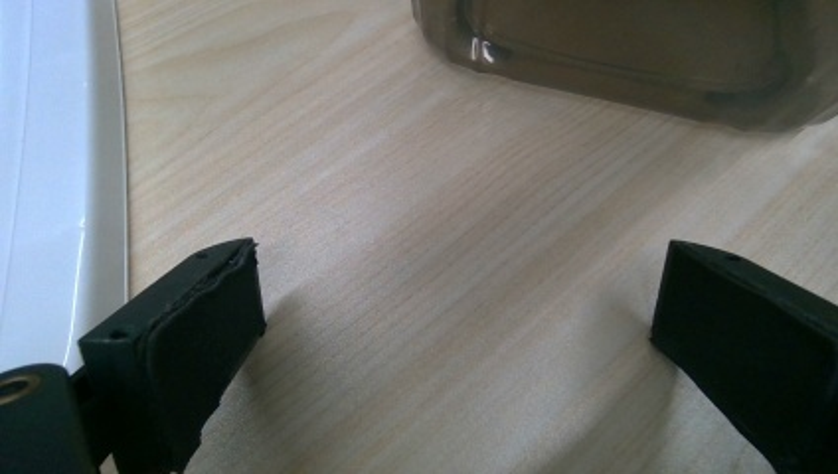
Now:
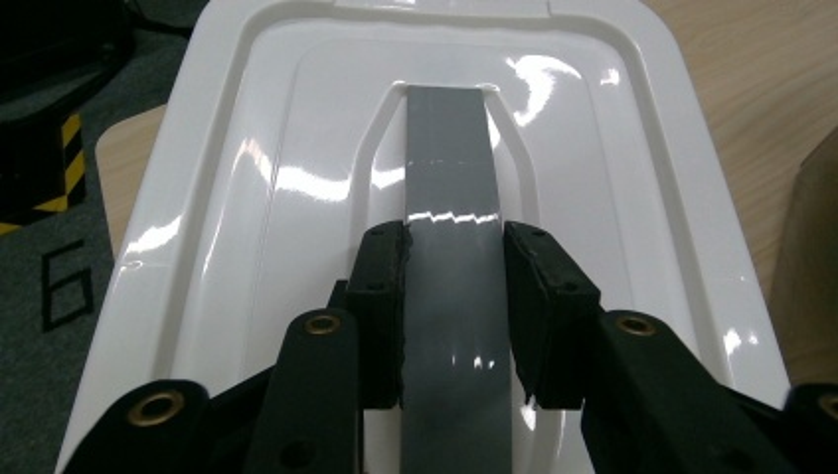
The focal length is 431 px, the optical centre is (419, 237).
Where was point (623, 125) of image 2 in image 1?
out of view
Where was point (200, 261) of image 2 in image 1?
out of view
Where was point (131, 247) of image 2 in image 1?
out of view
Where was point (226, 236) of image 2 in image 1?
out of view
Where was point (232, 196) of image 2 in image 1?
out of view
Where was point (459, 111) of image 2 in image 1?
out of view
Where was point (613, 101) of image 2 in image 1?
out of view
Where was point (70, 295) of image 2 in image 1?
out of view
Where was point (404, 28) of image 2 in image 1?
out of view
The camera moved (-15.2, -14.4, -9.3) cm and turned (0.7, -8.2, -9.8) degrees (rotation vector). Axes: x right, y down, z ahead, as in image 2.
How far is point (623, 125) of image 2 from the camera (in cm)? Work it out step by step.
Match in image 1: out of view, so can't triangulate
Depth ≈ 14.3 cm
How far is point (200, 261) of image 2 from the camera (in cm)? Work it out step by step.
Match in image 1: out of view, so can't triangulate
Depth ≈ 11.0 cm
